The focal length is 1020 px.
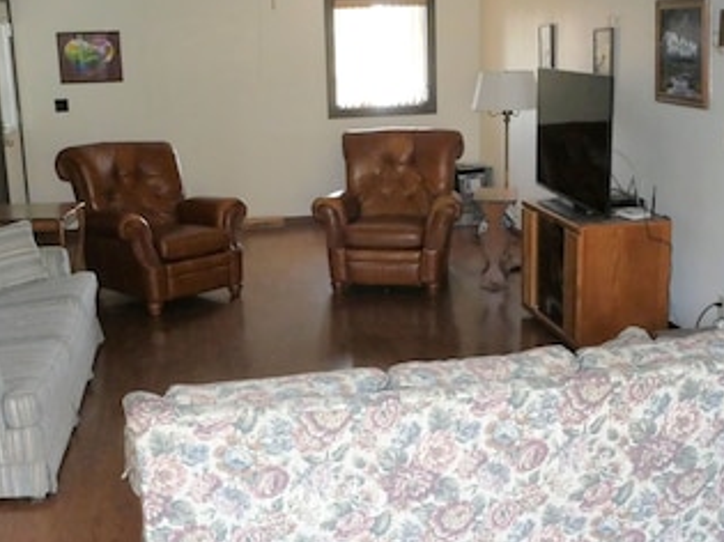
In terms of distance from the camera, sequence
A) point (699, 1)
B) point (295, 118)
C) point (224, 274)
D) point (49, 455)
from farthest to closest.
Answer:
point (295, 118) → point (224, 274) → point (699, 1) → point (49, 455)

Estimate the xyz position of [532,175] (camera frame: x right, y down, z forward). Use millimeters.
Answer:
(1276, -714, 7676)

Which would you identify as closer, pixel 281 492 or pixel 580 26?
pixel 281 492

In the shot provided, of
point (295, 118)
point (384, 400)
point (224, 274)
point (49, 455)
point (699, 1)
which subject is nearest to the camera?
point (384, 400)

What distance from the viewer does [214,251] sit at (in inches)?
250

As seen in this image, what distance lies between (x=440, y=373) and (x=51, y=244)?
377 cm

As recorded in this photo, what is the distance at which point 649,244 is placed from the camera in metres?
5.09

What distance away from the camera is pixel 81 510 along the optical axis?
3639 mm

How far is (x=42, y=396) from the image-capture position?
365cm

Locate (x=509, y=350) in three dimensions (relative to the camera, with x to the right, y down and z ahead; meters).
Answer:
(0.76, 0.41, 5.29)

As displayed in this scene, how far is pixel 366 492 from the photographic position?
2.48 meters

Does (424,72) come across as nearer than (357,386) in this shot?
No

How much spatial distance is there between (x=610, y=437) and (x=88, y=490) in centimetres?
210

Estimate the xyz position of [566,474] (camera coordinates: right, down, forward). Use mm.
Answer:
(513, 510, 2562)

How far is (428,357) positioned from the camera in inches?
207

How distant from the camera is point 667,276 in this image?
16.8 feet

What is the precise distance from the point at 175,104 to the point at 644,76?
4340mm

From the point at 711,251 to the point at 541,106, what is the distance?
5.44 ft

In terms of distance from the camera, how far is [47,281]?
16.7ft

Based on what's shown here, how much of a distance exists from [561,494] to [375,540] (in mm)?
486

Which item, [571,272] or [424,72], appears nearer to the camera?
[571,272]

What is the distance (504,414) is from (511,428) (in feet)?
0.14

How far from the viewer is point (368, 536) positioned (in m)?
2.54
